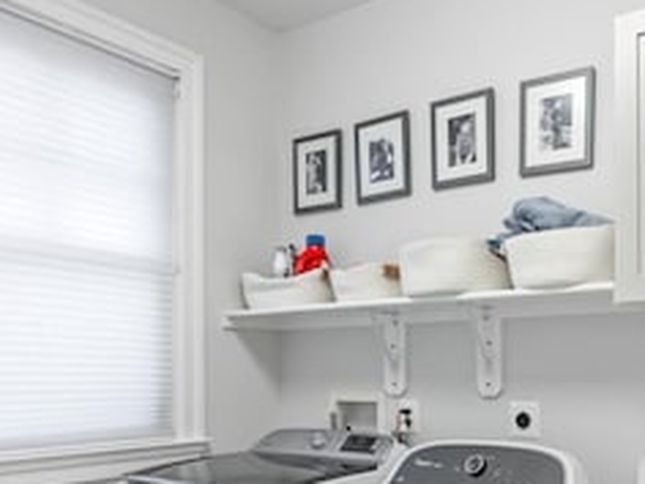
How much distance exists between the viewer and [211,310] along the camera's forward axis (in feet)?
8.95

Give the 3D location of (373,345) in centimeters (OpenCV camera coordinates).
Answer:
(20, 38, 258)

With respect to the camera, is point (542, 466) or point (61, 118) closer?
point (542, 466)

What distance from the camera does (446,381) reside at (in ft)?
7.64

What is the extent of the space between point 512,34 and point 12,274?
168 centimetres

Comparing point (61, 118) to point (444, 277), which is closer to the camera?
point (444, 277)

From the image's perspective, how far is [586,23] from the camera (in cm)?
218

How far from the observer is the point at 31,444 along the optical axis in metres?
2.25

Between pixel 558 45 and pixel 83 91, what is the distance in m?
1.49

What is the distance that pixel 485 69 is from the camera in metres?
2.42

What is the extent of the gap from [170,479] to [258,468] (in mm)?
261

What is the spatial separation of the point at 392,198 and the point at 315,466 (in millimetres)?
987

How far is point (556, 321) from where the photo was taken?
82.1 inches

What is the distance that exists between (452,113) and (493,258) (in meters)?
0.64

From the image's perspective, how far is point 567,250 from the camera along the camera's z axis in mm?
1784

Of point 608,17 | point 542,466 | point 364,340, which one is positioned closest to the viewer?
point 542,466

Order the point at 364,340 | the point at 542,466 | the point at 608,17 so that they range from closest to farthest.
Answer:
the point at 542,466, the point at 608,17, the point at 364,340

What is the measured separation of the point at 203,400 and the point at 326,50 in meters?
1.41

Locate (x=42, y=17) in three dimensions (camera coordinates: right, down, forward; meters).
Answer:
(-0.77, -0.62, 2.47)

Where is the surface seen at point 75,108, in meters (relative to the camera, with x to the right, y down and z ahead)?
(-0.72, -0.38, 2.53)

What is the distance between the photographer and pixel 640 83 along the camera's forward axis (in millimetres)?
1672

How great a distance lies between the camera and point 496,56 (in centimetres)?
240
